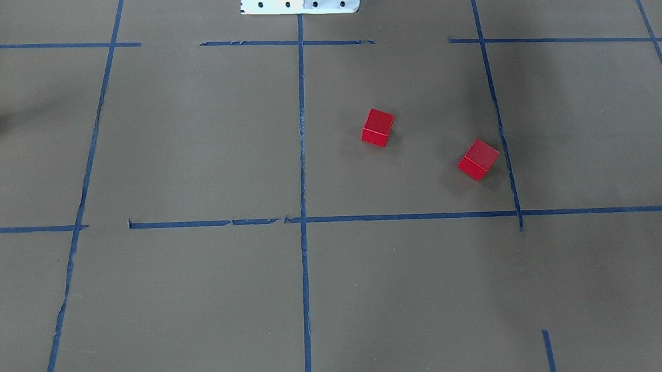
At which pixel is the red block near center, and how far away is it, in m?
(377, 128), 0.862 m
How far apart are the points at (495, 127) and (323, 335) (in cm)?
52.4
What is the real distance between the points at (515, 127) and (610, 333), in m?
0.406
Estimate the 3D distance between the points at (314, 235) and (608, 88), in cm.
70.6
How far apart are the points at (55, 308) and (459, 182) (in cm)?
73.6
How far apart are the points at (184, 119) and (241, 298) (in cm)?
37.2
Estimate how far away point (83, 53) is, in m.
0.963
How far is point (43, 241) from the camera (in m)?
0.801
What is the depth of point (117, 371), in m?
0.724
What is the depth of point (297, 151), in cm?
88.8
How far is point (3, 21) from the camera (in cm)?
98.1
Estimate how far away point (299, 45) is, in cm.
99.6
